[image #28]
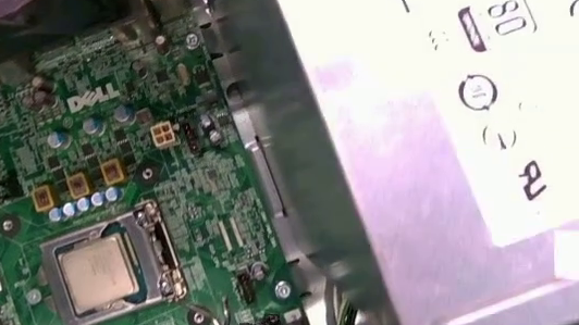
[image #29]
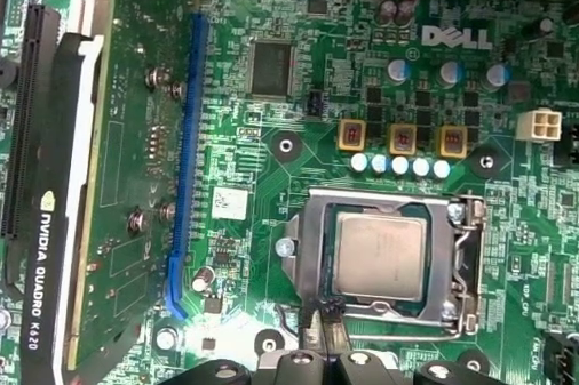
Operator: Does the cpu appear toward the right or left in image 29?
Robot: right
